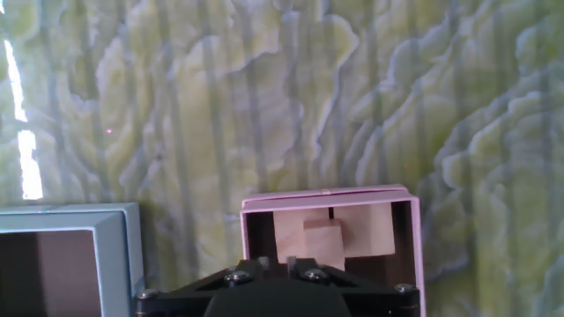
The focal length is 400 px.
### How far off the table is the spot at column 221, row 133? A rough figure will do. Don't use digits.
zero millimetres

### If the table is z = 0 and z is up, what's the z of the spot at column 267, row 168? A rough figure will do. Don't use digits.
zero millimetres

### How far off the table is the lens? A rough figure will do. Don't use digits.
three hundred ninety-four millimetres

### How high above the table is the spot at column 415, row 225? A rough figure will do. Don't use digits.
seventy millimetres

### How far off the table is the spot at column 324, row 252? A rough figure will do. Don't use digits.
sixty-two millimetres

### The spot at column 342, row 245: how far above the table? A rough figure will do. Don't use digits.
sixty-two millimetres

